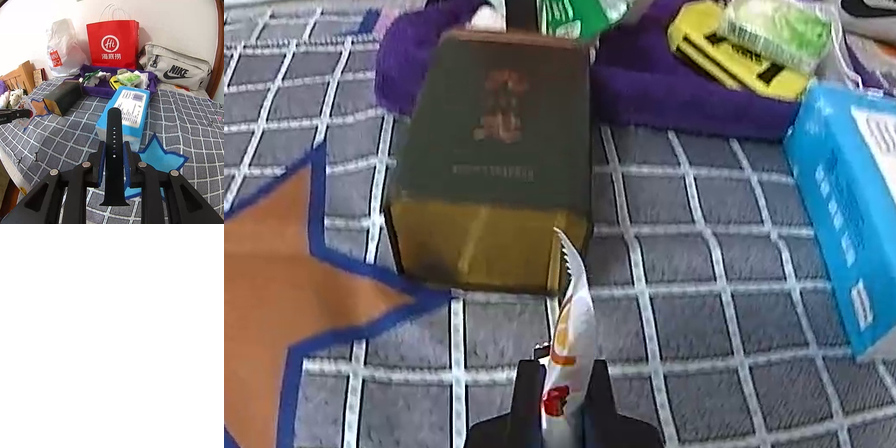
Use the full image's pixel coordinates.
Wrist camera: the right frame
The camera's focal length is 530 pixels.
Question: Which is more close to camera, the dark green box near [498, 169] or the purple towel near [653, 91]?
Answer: It looks like the dark green box is nearer.

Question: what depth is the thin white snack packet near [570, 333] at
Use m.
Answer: The camera is 0.107 m from the thin white snack packet near [570, 333].

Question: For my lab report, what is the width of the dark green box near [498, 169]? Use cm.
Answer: 7.6 cm or so.

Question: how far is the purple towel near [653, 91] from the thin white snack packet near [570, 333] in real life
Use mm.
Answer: About 220 mm.

